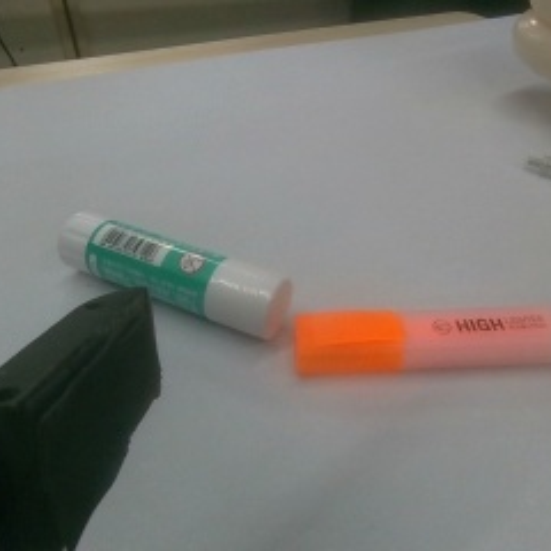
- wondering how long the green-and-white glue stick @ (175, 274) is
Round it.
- 10 cm.
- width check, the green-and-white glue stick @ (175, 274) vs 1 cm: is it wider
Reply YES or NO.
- YES.
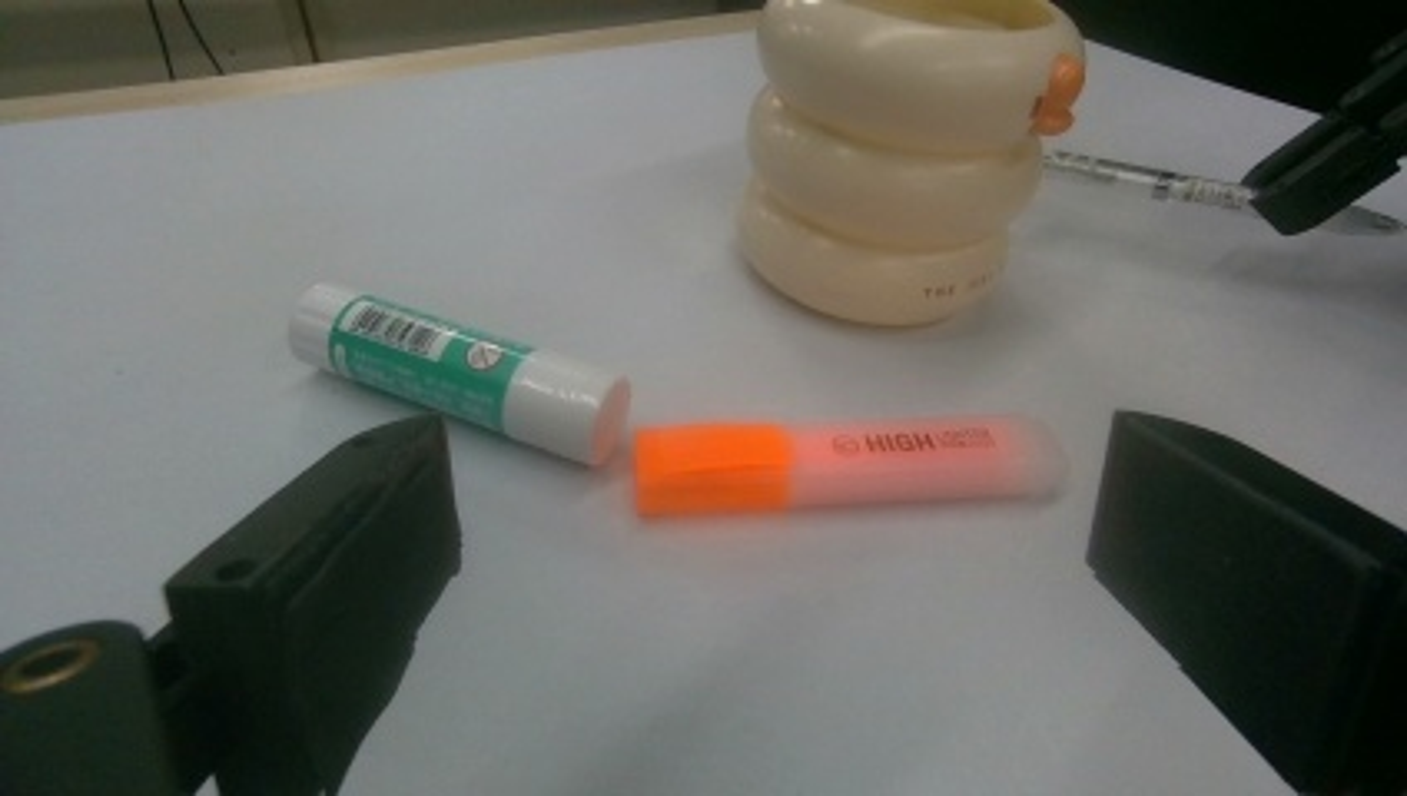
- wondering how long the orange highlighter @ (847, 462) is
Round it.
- 12 cm.
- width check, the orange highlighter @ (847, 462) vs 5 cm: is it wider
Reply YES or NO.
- NO.
